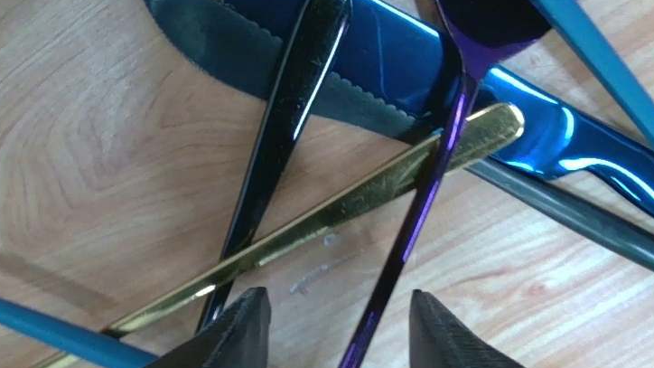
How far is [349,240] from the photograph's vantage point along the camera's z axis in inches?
6.09

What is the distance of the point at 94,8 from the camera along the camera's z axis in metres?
0.127

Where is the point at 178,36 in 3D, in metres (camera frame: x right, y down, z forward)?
(-0.032, -0.031, 0.130)

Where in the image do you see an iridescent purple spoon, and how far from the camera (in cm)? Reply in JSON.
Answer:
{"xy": [474, 12], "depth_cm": 13.0}

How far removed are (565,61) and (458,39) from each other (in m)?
0.031

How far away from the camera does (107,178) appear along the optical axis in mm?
140

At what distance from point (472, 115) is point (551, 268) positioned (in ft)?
0.195

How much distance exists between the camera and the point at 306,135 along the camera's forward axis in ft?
0.469

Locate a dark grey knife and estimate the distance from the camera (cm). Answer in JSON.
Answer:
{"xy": [597, 222], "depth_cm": 15.6}

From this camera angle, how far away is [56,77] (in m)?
0.131

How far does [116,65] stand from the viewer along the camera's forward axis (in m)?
0.131

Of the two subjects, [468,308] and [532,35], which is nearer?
[532,35]

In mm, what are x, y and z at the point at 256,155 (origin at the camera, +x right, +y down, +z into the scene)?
(-16, -6, 137)

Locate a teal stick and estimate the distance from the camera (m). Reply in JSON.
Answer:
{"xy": [623, 80], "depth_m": 0.141}

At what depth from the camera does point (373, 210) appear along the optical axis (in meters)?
0.152

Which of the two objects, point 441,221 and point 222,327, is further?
point 441,221

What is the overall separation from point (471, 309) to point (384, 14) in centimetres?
8.8

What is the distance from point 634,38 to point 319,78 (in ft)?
0.257

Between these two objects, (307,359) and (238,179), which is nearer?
(238,179)

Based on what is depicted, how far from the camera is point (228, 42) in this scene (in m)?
0.131

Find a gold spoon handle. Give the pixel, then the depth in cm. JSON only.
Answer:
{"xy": [352, 202], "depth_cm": 14.2}

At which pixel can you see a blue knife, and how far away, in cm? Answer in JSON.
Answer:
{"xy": [394, 53], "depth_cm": 13.4}
